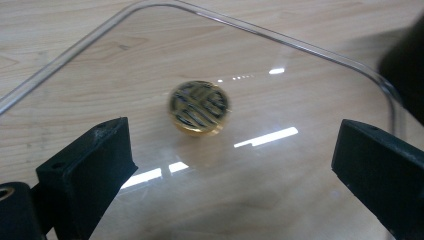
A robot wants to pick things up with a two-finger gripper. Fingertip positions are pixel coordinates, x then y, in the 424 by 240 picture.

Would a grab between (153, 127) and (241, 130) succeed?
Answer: Yes

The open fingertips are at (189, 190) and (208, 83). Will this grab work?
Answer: Yes

